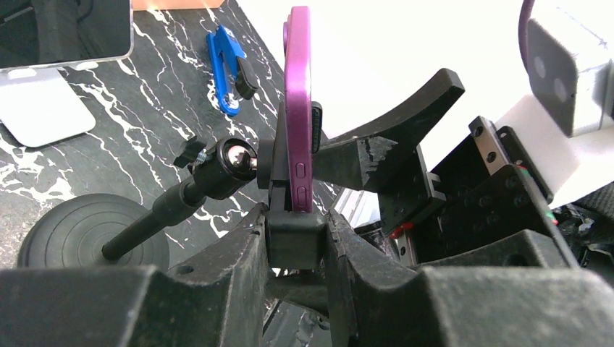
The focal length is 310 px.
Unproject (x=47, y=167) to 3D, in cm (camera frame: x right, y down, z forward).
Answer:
(-21.9, -0.8, 26.7)

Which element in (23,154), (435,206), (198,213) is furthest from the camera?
(198,213)

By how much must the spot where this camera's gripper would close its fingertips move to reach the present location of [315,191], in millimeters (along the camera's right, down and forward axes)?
(28, 9, 419)

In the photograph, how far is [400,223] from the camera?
0.201m

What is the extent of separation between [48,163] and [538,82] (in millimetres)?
351

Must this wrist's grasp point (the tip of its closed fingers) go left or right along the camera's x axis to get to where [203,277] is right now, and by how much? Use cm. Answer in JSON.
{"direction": "left", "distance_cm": 1.9}

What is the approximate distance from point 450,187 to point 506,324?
172 millimetres

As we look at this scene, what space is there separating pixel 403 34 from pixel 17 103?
56.9cm

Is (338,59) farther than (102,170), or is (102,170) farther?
(338,59)

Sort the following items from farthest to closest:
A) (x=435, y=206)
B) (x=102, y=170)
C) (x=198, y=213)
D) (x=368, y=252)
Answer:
1. (x=198, y=213)
2. (x=102, y=170)
3. (x=435, y=206)
4. (x=368, y=252)

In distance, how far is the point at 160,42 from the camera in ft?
1.404

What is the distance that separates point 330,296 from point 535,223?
0.283 feet

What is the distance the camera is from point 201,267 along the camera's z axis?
7.6 centimetres

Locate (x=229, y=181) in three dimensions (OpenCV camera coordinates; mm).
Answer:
(-41, 3, 179)

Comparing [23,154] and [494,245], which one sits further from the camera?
[23,154]

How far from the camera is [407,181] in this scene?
206 millimetres

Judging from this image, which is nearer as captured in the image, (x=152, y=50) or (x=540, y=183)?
(x=540, y=183)

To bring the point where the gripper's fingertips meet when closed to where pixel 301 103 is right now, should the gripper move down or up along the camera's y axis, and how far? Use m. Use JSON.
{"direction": "up", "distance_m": 0.040}

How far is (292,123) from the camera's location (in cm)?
10.0

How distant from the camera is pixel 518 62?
53.1 cm

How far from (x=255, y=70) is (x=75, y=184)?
38.5 cm

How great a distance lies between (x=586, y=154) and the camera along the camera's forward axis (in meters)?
0.125

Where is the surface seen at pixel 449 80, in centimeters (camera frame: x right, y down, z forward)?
(8.3, -5.4, 17.5)

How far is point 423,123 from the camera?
0.189 m

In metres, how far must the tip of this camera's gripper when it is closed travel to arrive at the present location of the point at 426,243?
0.087

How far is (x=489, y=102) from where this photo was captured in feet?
1.883

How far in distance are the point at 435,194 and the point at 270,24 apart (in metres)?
0.594
